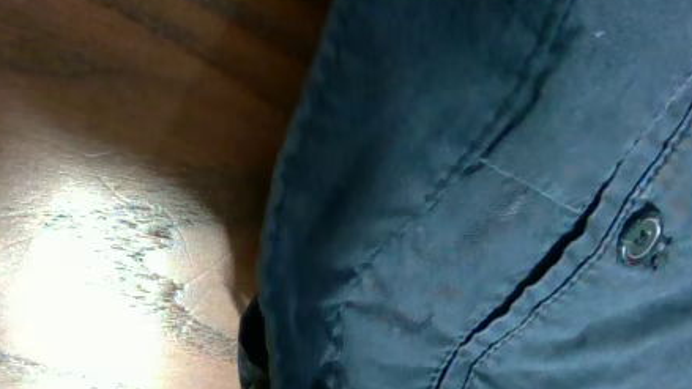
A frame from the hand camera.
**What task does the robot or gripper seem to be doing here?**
It seems to be handling a piece of clothing on a wooden surface, perhaps to fold or pick it up, though the exact task isn't clear.

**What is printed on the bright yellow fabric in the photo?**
The fabric is not yellow but a dark greyish blue, and no print can be seen on it.

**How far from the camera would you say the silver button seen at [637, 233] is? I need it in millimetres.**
160 mm

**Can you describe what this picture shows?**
A close-up of a dark blue-grey garment with stitched seams and a round button lies on a brown wooden surface that has a bright glare and worn marks on the left.

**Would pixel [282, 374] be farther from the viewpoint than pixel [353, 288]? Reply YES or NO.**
NO

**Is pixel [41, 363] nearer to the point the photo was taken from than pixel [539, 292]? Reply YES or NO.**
YES

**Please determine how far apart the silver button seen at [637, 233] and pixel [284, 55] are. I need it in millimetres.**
123 mm

